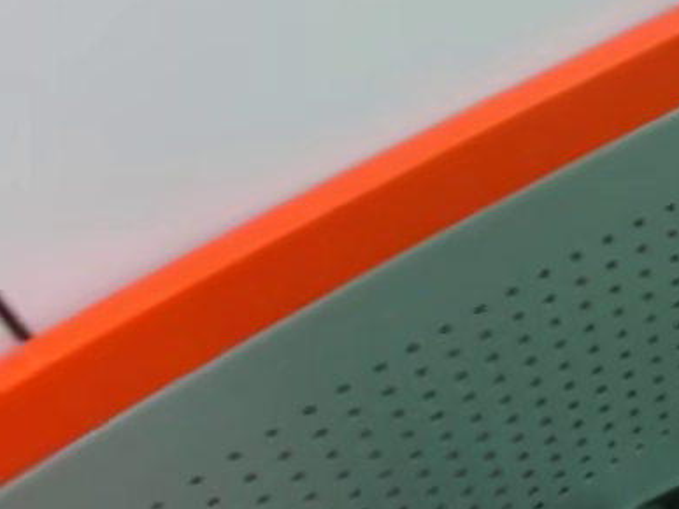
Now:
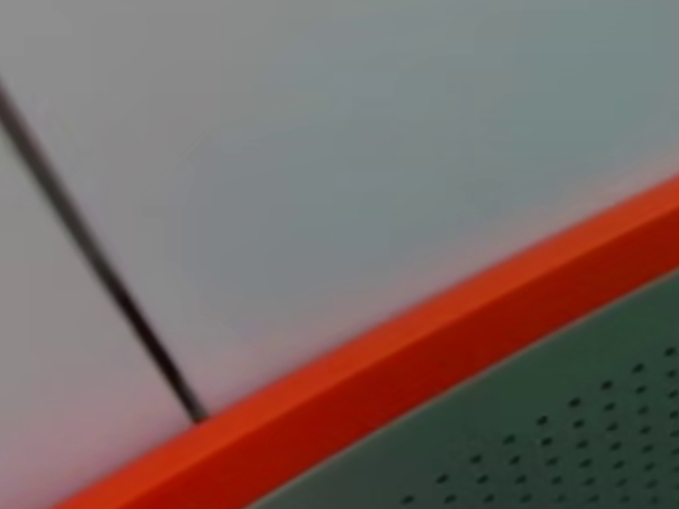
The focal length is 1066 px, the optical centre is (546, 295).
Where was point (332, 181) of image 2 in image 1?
[148, 82]
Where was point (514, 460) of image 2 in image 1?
[389, 392]
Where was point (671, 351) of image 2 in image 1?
[546, 274]
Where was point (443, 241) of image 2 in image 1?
[283, 152]
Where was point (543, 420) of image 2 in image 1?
[414, 347]
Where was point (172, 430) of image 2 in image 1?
[2, 359]
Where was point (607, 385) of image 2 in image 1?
[481, 310]
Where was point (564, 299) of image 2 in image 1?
[418, 212]
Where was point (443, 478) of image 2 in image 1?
[309, 409]
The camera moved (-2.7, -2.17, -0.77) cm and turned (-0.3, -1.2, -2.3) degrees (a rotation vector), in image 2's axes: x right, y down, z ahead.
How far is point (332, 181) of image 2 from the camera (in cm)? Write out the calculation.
Same point in image 1: (148, 82)
Lens distortion: small
Without the rotation = (148, 82) rotated by (0.3, 1.2, 2.3) degrees = (182, 63)
Shift in x = 182 - 332 = -150 px
Pixels from centre = 182 - 546 = -364 px
Depth = (focal length × move right - pixels from centre × move ahead) / shift = (1066 × (-2.7) - (-364) × (-0.77)) / (-150) = (-2878.2 - 280.28) / (-150) = -3158.48 / (-150) = 21.1 cm
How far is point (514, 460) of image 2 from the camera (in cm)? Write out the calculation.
Same point in image 1: (389, 392)
Lens distortion: small
Without the rotation = (389, 392) rotated by (0.3, 1.2, 2.3) degrees = (408, 380)
Shift in x = 408 - 514 = -106 px
Pixels from centre = 408 - 546 = -138 px
Depth = (focal length × move right - pixels from centre × move ahead) / shift = (1066 × (-2.7) - (-138) × (-0.77)) / (-106) = (-2878.2 - 106.26) / (-106) = -2984.46 / (-106) = 28.2 cm
